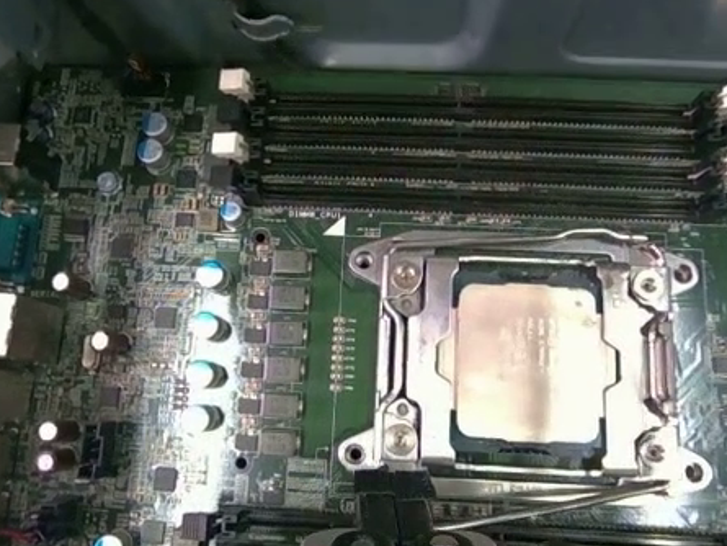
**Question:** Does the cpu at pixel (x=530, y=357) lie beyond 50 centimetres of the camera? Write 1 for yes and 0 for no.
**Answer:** 0

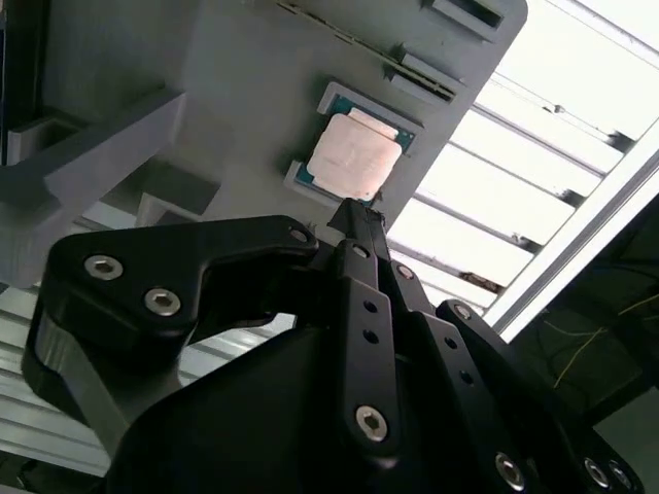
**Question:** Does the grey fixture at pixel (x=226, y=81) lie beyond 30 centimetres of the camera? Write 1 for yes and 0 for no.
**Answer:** 0

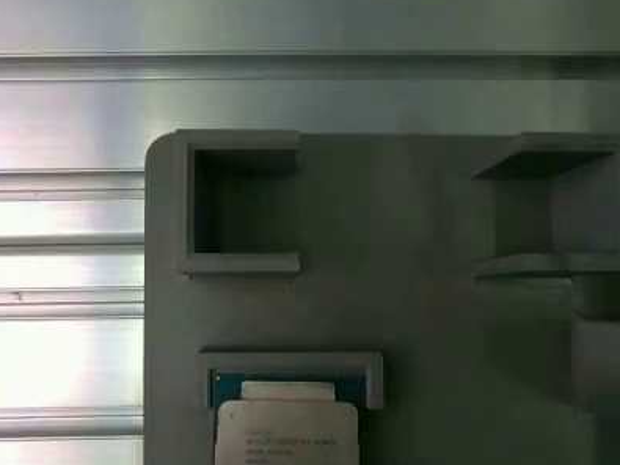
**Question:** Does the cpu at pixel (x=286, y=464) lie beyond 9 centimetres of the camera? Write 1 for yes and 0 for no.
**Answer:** 1

